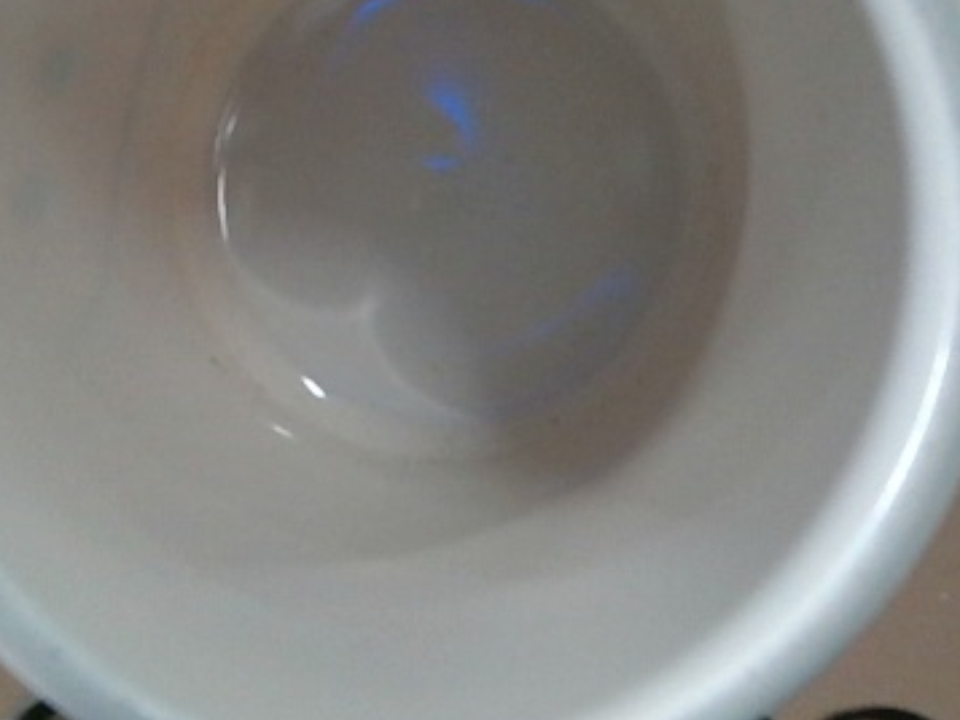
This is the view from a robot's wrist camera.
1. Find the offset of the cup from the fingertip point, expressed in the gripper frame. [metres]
0.002 metres right, 0.066 metres up and 0.010 metres forward in the hand's frame.
